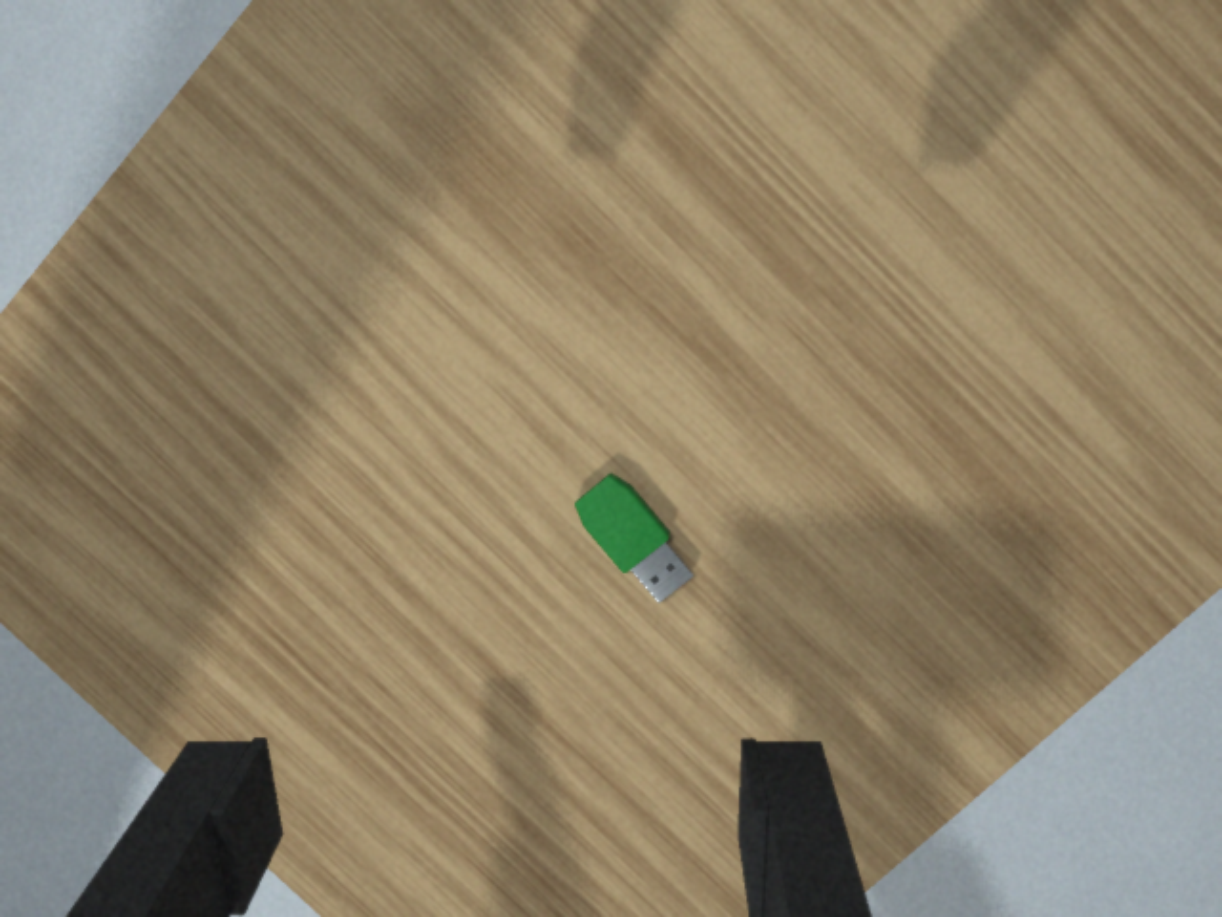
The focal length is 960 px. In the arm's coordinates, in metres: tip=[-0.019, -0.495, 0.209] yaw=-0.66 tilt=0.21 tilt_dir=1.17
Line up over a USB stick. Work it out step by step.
USB stick: pixel (632, 535)
Spot straight below the gripper: (593, 559)
Gap right in the picture ≈ 0.011 m
Gap up in the picture ≈ 0.009 m
Picture right, in the arm's axes = (cos(yaw), sin(yaw)) = (cos(-0.66), sin(-0.66)) = (0.790, -0.613)
Picture up, in the arm's axes = (-sin(yaw), cos(yaw)) = (0.613, 0.790)
Move = gap right × picture right + gap up × picture up = 0.011 × (0.790, -0.613) + 0.009 × (0.613, 0.790) = (0.014, 0.000) m
Target = tip + move = (-0.019, -0.495) + (0.014, 0.000) = (-0.005, -0.495) m
Distance to move = √(0.014² + 0.000²) = 0.014 m
Lined up to begin with (within 0.02 m)? 0.014 < 0.02, so yes
